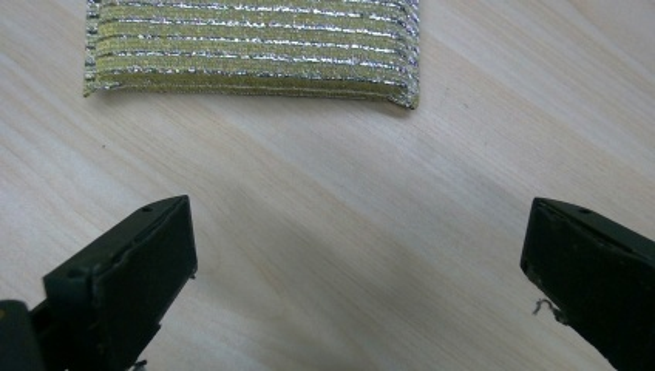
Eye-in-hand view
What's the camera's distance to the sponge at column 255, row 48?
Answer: roughly 13.0 cm
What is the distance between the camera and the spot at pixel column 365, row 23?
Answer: roughly 13.5 cm
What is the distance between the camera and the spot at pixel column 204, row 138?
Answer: roughly 13.4 cm
